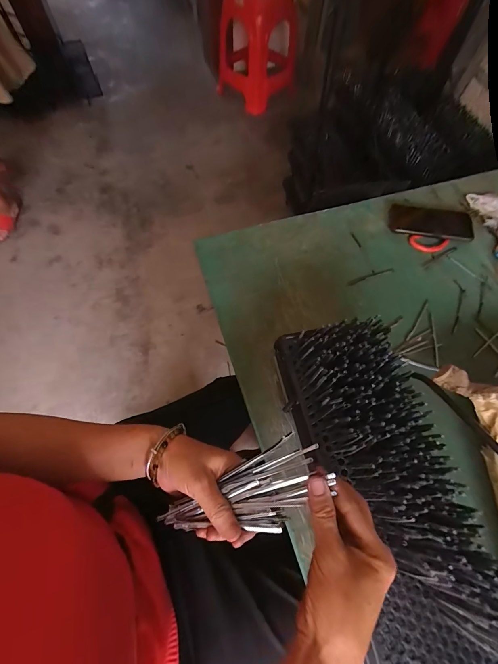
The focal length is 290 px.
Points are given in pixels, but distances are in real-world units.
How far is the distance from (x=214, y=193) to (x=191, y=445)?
1.432 metres

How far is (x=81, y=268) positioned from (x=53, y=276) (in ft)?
0.454

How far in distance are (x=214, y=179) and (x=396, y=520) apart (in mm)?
1520

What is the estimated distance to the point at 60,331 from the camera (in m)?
1.143

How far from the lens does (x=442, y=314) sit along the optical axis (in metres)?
0.535

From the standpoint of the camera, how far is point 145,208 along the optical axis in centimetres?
151.3

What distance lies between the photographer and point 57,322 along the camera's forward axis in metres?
1.135

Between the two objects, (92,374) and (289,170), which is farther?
(289,170)

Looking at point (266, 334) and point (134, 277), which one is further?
point (134, 277)

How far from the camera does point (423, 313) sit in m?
0.535

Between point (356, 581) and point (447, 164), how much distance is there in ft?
4.316

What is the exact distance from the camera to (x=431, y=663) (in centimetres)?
27.3

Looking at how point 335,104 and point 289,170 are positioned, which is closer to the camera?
point 335,104

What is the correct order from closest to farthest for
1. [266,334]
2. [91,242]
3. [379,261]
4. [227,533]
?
1. [227,533]
2. [266,334]
3. [379,261]
4. [91,242]

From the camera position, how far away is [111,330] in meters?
1.177

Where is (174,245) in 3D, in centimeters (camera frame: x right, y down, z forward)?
(-32.5, -37.4, 126.5)

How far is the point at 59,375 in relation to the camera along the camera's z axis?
1140 millimetres

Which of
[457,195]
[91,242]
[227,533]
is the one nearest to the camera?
[227,533]

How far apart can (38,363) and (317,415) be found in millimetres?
1206

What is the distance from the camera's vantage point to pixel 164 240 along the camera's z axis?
1270 mm

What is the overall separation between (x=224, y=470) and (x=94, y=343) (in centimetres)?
101.7

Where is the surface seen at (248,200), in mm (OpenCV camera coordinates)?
(-1, -708, 1565)

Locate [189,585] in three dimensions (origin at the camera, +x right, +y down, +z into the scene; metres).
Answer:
(-0.074, 0.312, 0.357)
